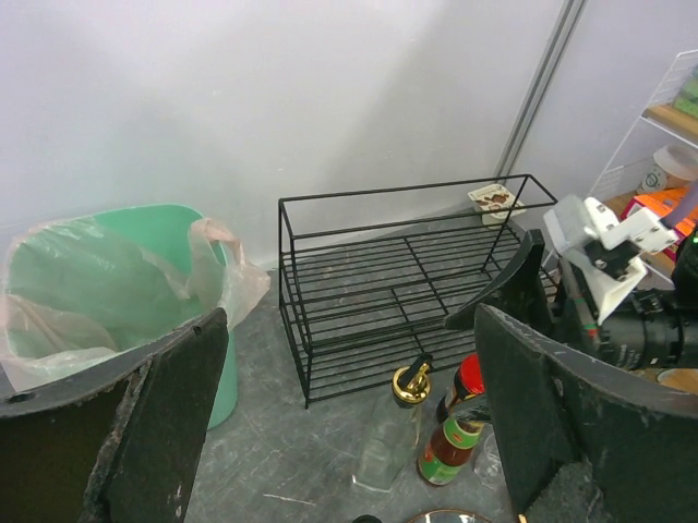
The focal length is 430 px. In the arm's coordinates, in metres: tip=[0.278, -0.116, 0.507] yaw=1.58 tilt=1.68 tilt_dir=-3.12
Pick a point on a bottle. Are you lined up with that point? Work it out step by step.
Bottle: at (452, 444)
Where the gripper would land if lowered vertically: below the image
Offset right in the image ≈ 0.151 m
Offset up in the image ≈ 0.122 m
Image right, in the arm's axes = (cos(yaw), sin(yaw)) = (cos(1.58), sin(1.58)) = (-0.009, 1.000)
Image up, in the arm's axes = (-sin(yaw), cos(yaw)) = (-1.000, -0.009)
Move = offset right * image right + offset up * image up = 0.151 * (-0.009, 1.000) + 0.122 * (-1.000, -0.009) = (-0.123, 0.150) m
New position = tip + move = (0.278, -0.116) + (-0.123, 0.150) = (0.155, 0.034) m
Length of the move = sqrt((-0.123)^2 + 0.150^2) = 0.194 m
Lined up (within 0.02 m)? 0.194 >= 0.02, so no
